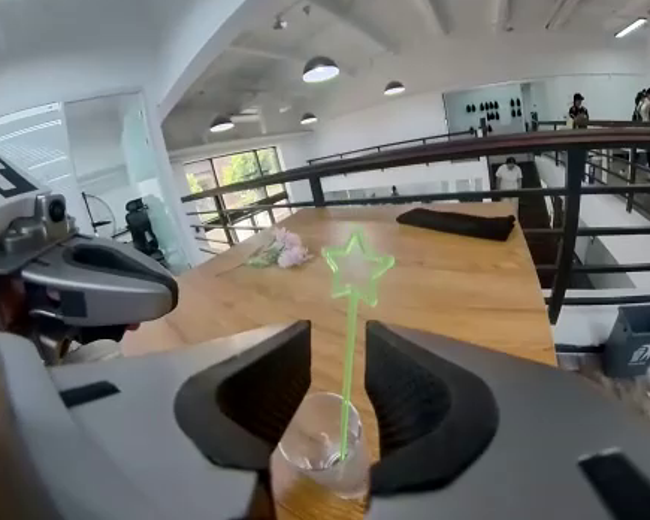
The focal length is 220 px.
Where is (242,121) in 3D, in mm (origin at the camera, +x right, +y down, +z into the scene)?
(-2020, -3199, 4575)

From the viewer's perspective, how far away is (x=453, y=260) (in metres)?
0.480

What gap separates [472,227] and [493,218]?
0.258 ft

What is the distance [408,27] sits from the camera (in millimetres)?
3000

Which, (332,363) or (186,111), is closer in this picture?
(332,363)

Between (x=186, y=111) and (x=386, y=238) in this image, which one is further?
(x=186, y=111)

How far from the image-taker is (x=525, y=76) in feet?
10.243

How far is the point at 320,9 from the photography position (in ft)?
7.426

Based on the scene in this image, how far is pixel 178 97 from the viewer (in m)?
1.842

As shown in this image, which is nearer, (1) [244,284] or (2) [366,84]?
(1) [244,284]

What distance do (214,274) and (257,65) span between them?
209.85 inches

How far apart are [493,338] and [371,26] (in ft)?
17.807

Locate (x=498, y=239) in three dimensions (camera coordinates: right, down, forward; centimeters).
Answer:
(43.7, -3.6, 48.2)

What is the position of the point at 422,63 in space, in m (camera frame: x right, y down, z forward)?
(2.396, -4.780, 3.966)

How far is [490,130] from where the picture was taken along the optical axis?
454.7 centimetres

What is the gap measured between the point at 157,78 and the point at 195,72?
0.785 m

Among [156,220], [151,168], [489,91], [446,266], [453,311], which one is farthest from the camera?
[489,91]

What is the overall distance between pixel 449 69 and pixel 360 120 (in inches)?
109.07

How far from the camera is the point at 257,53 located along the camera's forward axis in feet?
9.958

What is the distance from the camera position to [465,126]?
15.651 feet

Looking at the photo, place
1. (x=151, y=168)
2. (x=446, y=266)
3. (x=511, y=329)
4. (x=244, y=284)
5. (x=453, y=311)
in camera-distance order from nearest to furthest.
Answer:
(x=511, y=329)
(x=453, y=311)
(x=446, y=266)
(x=244, y=284)
(x=151, y=168)

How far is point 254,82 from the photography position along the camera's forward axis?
4.449 m

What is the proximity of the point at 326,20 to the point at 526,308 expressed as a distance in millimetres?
4771
